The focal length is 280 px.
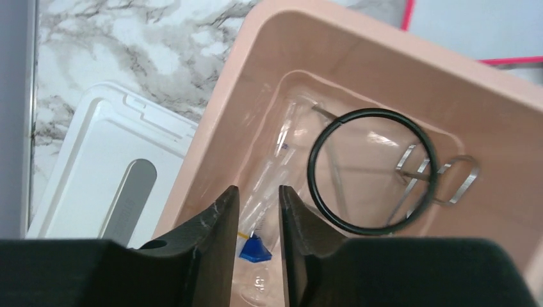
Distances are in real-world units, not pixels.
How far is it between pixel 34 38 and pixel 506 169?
50.7 cm

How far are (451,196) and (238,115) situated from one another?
19.5cm

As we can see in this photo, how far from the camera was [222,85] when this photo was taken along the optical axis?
16.3cm

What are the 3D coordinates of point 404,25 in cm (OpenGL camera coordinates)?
(11.4, 11.6, -24.1)

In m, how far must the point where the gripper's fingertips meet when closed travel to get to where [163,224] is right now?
0.070

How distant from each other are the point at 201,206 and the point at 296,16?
0.143 meters

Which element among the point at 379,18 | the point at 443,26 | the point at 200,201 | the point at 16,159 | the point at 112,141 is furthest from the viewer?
the point at 16,159

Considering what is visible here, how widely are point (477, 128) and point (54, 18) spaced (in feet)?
1.506

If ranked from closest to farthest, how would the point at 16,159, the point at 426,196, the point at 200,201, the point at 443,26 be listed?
the point at 426,196 → the point at 200,201 → the point at 443,26 → the point at 16,159

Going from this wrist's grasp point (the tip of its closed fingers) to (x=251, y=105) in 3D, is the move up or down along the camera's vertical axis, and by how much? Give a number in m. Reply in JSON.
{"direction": "up", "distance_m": 0.058}

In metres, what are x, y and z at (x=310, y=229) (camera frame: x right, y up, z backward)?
(0.011, -0.023, -0.086)

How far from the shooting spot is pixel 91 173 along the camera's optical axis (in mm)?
322

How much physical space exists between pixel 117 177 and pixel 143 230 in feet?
0.227

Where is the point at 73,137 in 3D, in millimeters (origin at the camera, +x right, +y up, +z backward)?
(-232, 23, -317)

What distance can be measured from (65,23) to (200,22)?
16.8 cm

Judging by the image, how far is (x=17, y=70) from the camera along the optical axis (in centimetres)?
35.2

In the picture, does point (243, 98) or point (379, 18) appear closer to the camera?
point (243, 98)

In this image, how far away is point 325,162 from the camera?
30.0 cm

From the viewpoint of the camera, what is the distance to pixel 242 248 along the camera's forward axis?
27.2 cm

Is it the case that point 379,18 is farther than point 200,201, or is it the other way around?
point 379,18

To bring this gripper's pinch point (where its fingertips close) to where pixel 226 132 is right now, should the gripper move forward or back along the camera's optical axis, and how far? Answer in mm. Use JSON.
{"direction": "forward", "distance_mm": 36}

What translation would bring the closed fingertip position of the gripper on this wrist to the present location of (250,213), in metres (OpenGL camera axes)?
(-0.019, -0.043, -0.153)

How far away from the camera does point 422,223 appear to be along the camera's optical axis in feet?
0.852

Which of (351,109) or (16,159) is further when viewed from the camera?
(16,159)

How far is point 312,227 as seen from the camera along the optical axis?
88mm

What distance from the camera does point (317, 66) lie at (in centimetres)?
23.1

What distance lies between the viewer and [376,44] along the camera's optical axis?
0.510ft
